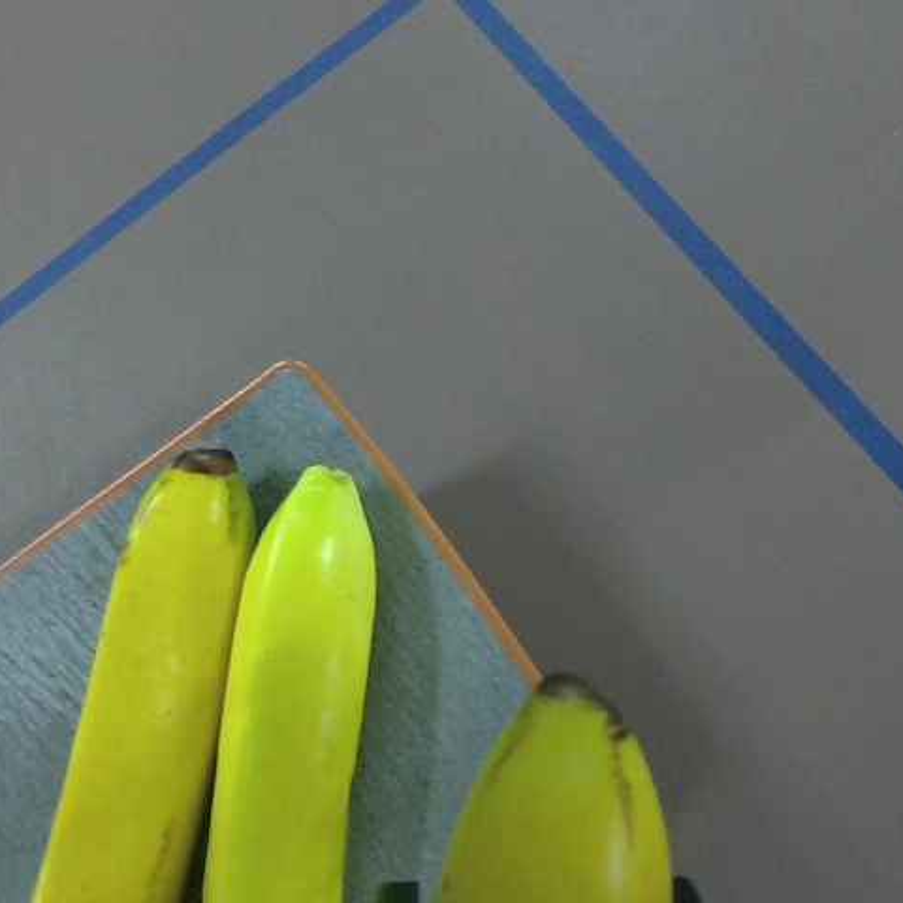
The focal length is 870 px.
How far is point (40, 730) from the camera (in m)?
0.25
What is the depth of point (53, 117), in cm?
37.6
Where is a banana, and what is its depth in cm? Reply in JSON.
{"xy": [140, 770], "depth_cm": 20.6}
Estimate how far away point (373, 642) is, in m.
0.24
